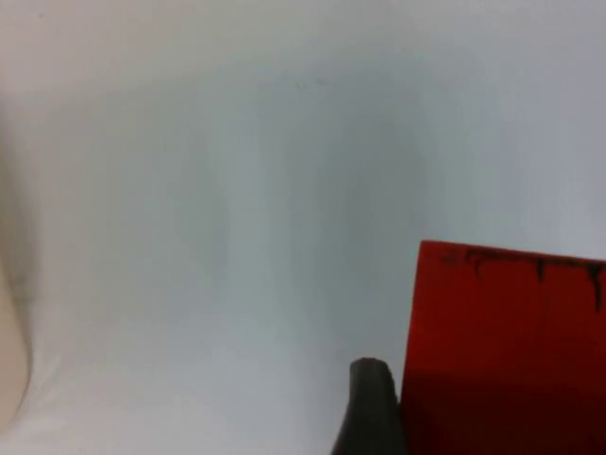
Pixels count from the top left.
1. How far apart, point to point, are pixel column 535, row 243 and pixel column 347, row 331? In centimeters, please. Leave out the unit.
11.7
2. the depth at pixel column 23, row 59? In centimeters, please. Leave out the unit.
35.9
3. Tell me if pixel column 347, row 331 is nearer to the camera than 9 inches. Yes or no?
no
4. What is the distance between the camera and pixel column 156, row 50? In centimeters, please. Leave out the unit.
35.5
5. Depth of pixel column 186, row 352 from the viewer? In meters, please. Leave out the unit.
0.329
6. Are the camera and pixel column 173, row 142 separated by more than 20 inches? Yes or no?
no
